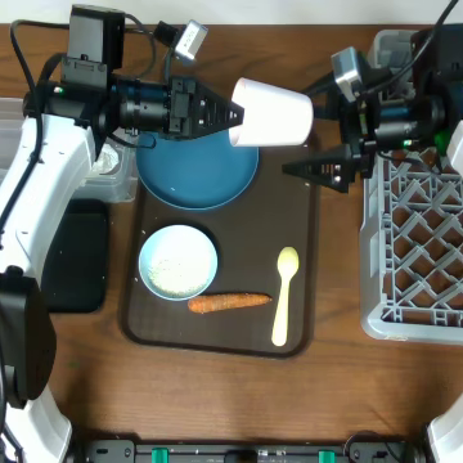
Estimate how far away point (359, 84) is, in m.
0.681
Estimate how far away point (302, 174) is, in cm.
66.8
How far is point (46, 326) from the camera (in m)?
0.499
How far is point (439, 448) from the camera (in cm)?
66.3
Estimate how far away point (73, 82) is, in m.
0.625
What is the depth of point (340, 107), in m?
0.718
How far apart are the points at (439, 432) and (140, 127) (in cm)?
48.5
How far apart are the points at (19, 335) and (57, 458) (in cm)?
27.8
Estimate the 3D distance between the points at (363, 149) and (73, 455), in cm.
48.8
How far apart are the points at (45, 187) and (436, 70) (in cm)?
42.4
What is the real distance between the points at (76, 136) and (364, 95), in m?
0.328
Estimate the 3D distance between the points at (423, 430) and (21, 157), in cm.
55.4
